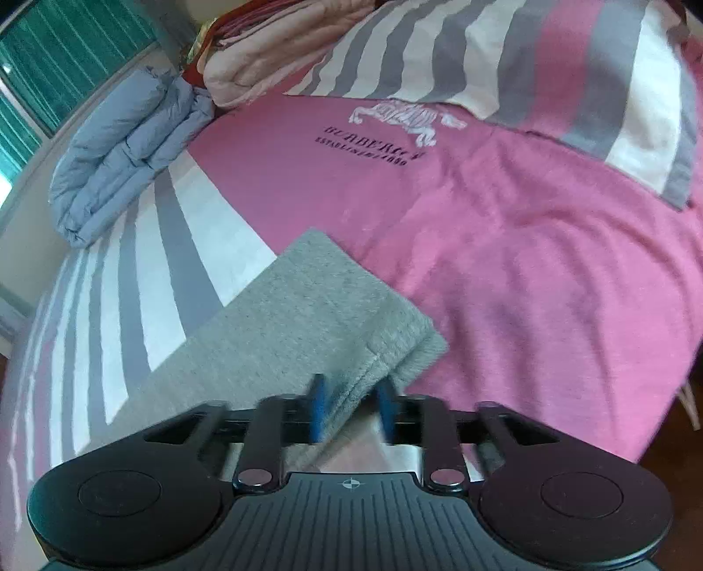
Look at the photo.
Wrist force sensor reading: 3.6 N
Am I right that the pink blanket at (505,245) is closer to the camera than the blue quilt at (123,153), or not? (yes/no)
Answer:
Yes
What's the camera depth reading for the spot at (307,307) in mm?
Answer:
That's 232 millimetres.
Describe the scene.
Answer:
A robot gripper is over a bed covered with pink and striped fabric, with a folded gray piece of cloth lying in front of it. A folded light blue quilt and other folded bedding sit at the far side, and a teal curtain hangs at the upper left.
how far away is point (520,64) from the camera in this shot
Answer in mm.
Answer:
I'd say 243 millimetres.
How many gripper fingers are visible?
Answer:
Two gripper fingers.
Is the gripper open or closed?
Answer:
The gripper is open, with a gap between its fingers.
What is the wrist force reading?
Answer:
The wrist force sensor reads 3.6 N.
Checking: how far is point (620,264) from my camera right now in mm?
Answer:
Its depth is about 159 millimetres.
